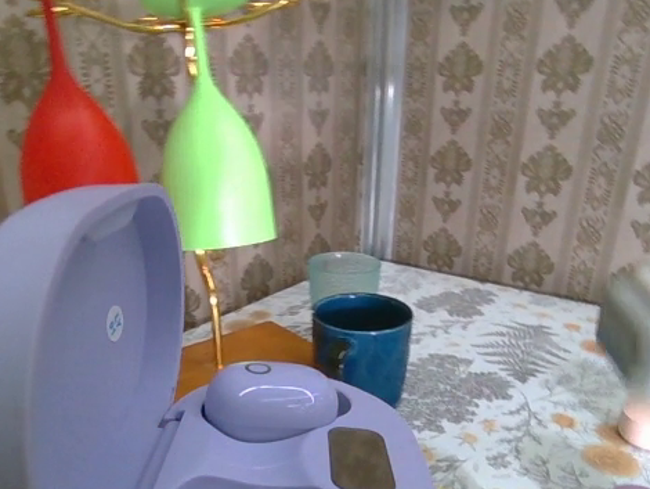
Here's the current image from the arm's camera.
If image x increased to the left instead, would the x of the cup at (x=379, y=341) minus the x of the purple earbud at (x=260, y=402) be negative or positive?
Negative.
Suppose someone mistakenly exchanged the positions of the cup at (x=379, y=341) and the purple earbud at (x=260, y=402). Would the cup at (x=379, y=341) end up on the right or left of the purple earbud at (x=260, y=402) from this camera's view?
Left.
